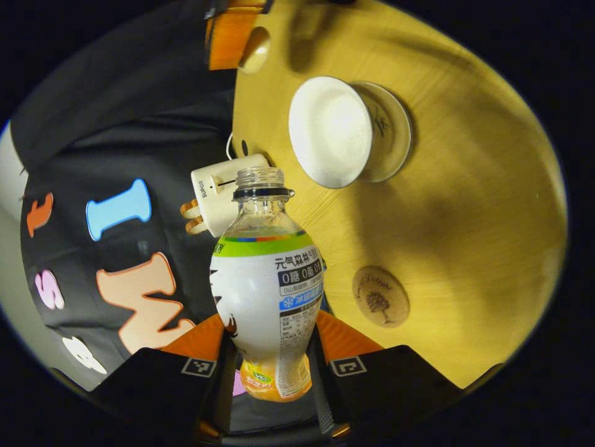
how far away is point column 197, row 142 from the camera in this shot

650 millimetres

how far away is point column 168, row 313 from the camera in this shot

454 millimetres

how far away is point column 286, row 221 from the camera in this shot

99 millimetres

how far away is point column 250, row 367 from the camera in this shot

96 millimetres

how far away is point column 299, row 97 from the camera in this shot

139 millimetres

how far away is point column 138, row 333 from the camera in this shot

373 millimetres

